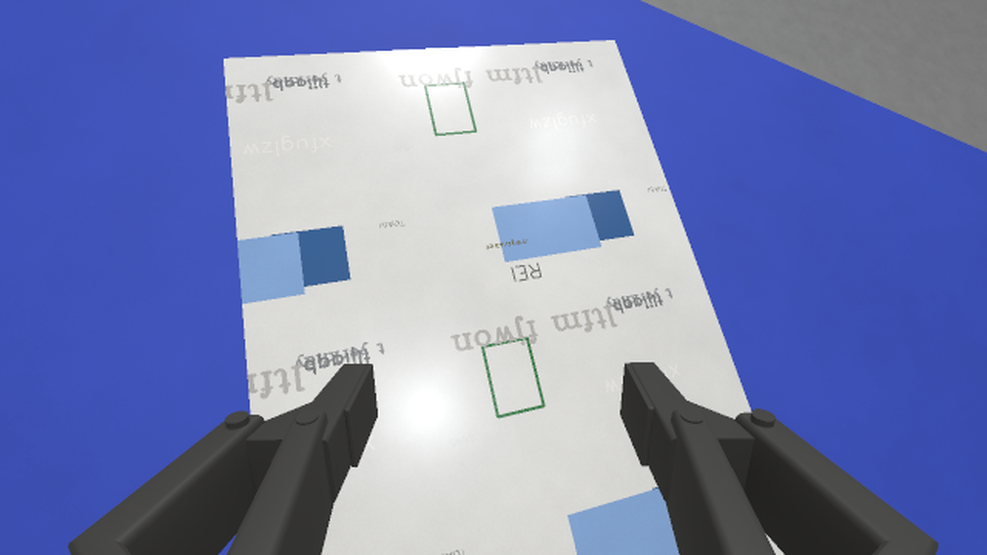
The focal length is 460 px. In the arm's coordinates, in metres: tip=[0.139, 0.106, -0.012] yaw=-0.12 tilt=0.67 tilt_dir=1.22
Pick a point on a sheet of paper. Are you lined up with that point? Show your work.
Sheet of paper: at (471, 289)
Spot straight below the gripper: (469, 403)
Offset right in the image ≈ 0.000 m
Offset up in the image ≈ 0.049 m
Image right, in the arm's axes = (cos(yaw), sin(yaw)) = (cos(-0.12), sin(-0.12)) = (0.993, -0.120)
Image up, in the arm's axes = (-sin(yaw), cos(yaw)) = (0.120, 0.993)
Move = offset right × image right + offset up × image up = 0.000 × (0.993, -0.120) + 0.049 × (0.120, 0.993) = (0.006, 0.049) m
Target = tip + move = (0.139, 0.106) + (0.006, 0.049) = (0.145, 0.155) m
Length of the move = √(0.006² + 0.049²) = 0.049 m
Lined up (within 0.02 m)? 0.049 ≥ 0.02, so no
